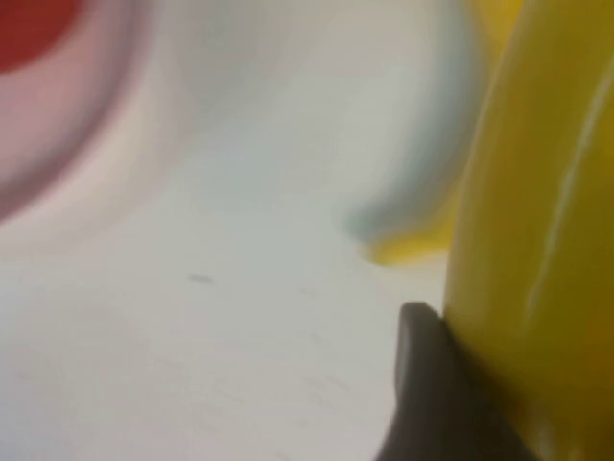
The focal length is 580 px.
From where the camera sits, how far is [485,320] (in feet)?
0.319

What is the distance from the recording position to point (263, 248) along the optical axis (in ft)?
0.852

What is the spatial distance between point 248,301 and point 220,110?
8.5 cm

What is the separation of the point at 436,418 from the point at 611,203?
0.039m

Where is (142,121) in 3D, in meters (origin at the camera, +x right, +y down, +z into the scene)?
(-0.071, -0.053, 0.255)

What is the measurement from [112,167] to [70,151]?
2.0 cm

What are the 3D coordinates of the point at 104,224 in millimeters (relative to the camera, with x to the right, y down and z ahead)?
(-89, -8, 260)

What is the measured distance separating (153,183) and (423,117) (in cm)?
12.2

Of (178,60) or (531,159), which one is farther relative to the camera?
(178,60)

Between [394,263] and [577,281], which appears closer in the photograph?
[577,281]

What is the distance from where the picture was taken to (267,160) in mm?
257

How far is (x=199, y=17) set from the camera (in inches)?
9.97

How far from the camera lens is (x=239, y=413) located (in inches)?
10.46

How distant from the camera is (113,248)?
0.855ft

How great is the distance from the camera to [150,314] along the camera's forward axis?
26.3 cm

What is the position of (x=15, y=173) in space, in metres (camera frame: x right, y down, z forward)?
(-0.127, -0.031, 0.258)

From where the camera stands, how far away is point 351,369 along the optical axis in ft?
0.865

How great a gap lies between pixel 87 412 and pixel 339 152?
0.163 m

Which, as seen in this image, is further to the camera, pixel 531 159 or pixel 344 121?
pixel 344 121

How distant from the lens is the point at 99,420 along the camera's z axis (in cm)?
26.7

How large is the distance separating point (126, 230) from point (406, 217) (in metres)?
0.125
